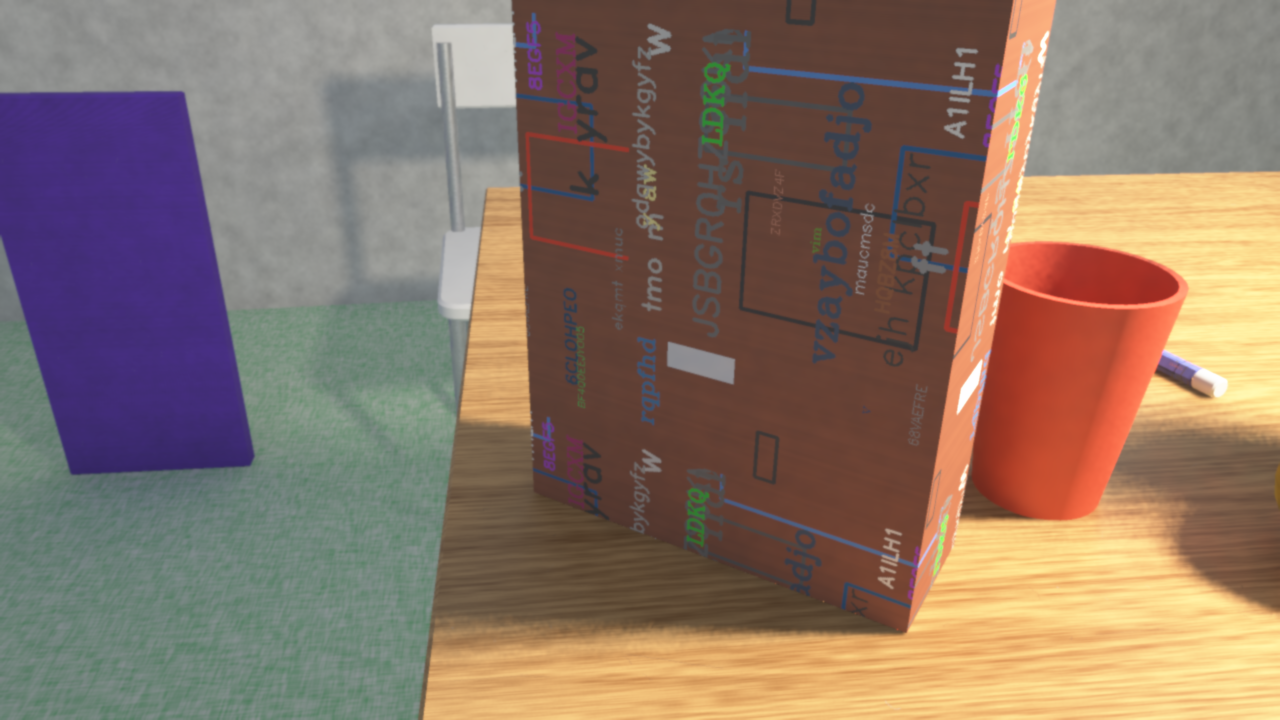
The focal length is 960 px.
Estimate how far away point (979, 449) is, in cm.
39.6
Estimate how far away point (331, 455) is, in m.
2.01
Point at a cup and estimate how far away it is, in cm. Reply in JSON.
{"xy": [1068, 373], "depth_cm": 35.0}
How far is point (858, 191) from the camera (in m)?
0.28
